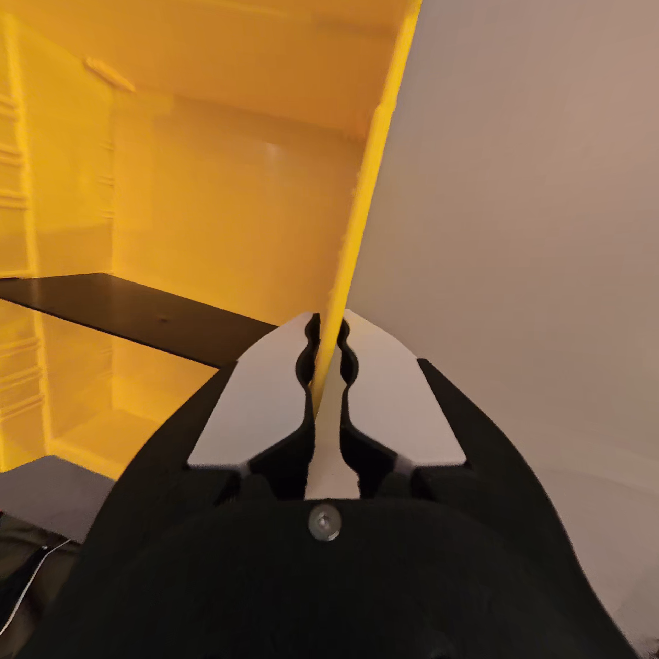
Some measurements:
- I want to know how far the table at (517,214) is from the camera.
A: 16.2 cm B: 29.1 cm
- A
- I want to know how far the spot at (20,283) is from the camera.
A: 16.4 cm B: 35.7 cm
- A
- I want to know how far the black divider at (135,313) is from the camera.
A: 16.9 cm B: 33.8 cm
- A
